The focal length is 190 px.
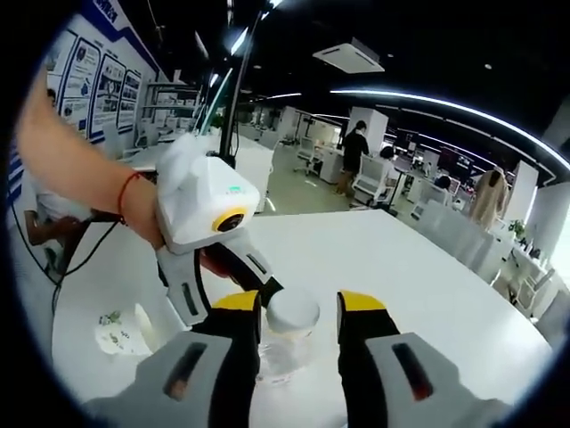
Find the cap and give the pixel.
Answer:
(292, 310)

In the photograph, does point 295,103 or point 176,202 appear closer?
point 176,202

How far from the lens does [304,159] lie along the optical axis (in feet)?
14.989

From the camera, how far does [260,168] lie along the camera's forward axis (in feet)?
6.206

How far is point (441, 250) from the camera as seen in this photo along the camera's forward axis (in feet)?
2.007

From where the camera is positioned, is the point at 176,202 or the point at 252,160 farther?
the point at 252,160

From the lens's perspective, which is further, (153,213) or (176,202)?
(153,213)

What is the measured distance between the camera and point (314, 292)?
33.1 centimetres

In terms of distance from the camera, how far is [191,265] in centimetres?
12.3

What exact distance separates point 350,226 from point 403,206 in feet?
13.507

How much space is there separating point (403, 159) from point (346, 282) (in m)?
3.313

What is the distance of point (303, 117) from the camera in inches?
193.33

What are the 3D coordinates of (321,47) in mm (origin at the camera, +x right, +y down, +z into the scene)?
(466, -2828, 2384)

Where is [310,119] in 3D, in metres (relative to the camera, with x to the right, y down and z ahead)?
(0.423, -2.505, 4.919)

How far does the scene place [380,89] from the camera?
3434 millimetres

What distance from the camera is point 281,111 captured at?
487.3 cm

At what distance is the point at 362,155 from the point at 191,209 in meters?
2.989

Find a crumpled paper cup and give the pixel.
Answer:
(125, 332)

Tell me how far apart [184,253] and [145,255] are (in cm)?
28.6
